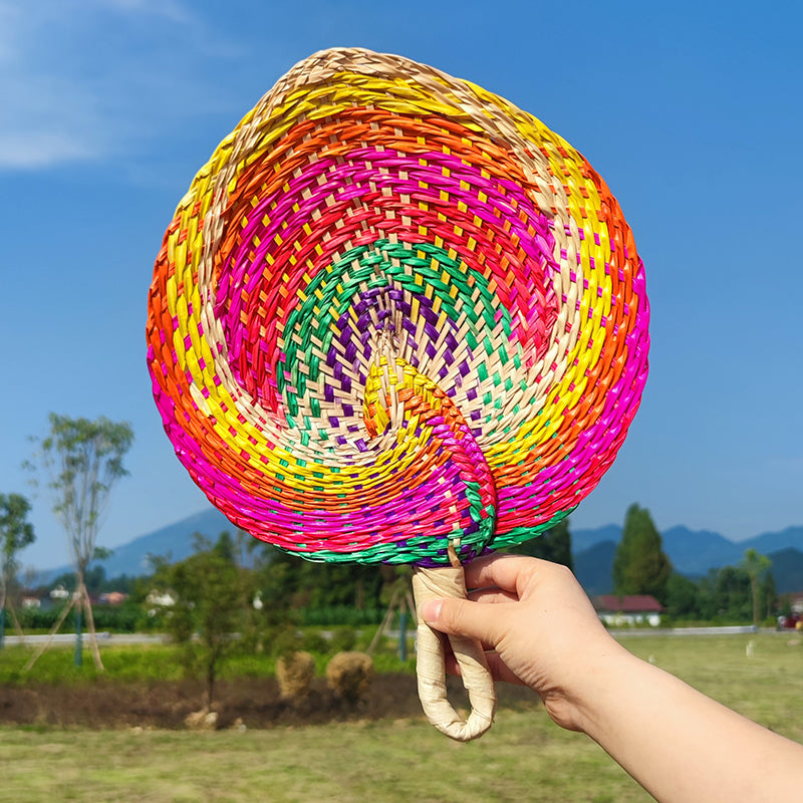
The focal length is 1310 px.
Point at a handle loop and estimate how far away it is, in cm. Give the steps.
Location: (437, 660)
Edges: (431, 570), (467, 741)
Apparent span = √((467 - 431)² + (741 - 570)²) = 175 px
True span ≈ 10.2 cm
Depth = focal length · true span / apparent span = 1310 · 10.2 / 175 = 76.4 cm
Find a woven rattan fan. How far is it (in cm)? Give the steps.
Location: (398, 330)
Edges: (343, 49), (479, 732)
Apparent span = √((479 - 343)² + (732 - 49)²) = 696 px
True span ≈ 41.6 cm
Depth = focal length · true span / apparent span = 1310 · 41.6 / 696 = 78.3 cm
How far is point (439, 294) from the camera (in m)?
0.80
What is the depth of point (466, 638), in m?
0.76
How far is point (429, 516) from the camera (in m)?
0.77
